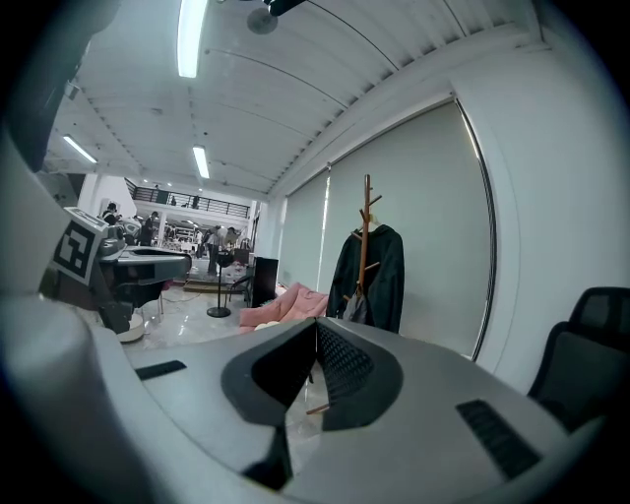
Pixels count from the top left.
Find the depth of the jacket at (386, 264).
2.2 feet
Estimate depth: pixel (366, 234).
2.8 feet
In this picture, how far from the camera is pixel (323, 197)?
7.6 feet
Work out how far pixel (272, 180) is from the camera's viewpoint.
12.4 feet
From the viewpoint of this shot, is pixel (352, 317) under 1 foot away? Return a boolean.
false
How far off is pixel (305, 215) from whoever took this picture?
9.0 feet
